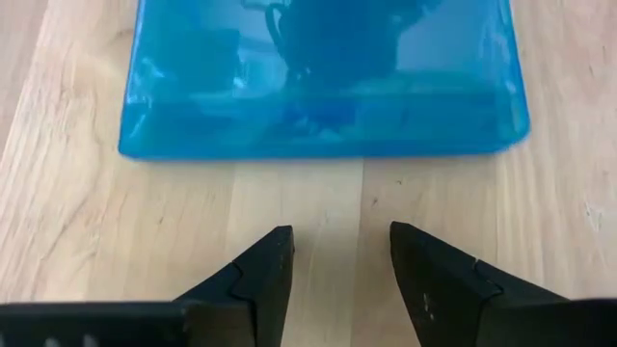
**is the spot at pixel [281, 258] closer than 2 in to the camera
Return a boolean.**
false

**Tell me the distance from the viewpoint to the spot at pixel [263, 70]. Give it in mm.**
110 mm

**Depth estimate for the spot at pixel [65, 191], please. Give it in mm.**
113 mm

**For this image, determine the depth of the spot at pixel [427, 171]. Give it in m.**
0.108 m

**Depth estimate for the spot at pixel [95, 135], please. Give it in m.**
0.116 m

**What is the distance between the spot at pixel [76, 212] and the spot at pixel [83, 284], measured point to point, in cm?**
2.5 cm

